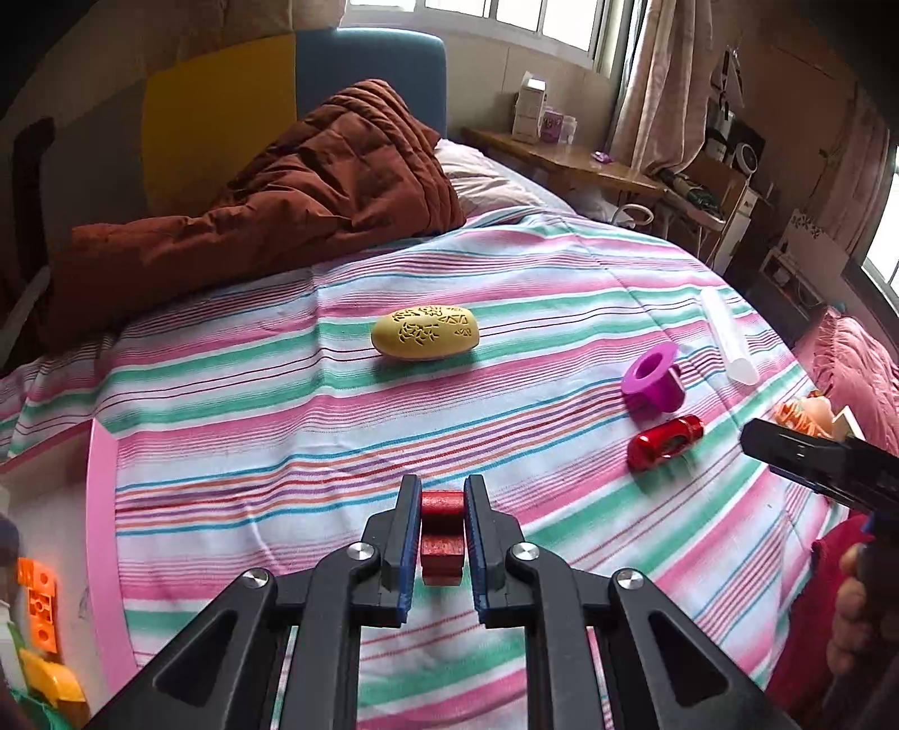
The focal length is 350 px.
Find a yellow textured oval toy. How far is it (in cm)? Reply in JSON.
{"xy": [432, 331], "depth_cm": 22.6}
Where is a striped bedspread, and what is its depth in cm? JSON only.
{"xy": [260, 421], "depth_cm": 19.1}
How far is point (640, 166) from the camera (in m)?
1.080
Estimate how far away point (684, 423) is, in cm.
19.9
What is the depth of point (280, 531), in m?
0.150
